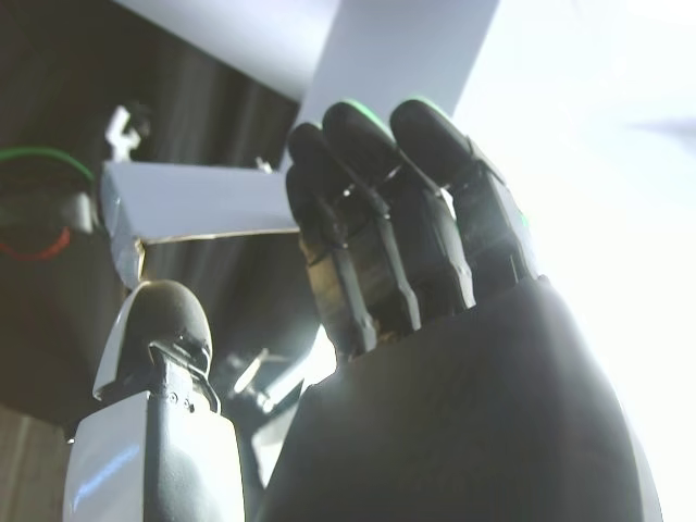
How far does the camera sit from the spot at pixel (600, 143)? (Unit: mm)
Approximately 378 millimeters

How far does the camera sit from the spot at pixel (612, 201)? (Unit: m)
Approximately 0.358 meters

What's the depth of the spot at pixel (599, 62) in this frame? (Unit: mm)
Approximately 276 millimeters

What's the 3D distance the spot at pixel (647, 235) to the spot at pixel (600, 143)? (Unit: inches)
Approximately 4.6 inches

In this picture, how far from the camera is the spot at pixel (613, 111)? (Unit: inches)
Approximately 13.2 inches

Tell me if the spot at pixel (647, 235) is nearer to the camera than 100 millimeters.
No

